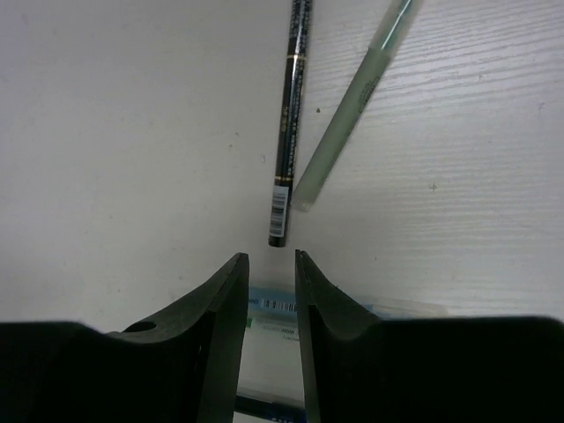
- estimated 3D distance, point <278, 129> to point <3, 116> (m): 0.177
- point <221, 117> camera distance (m): 0.183
- distance from camera to point <287, 97> (m): 0.169
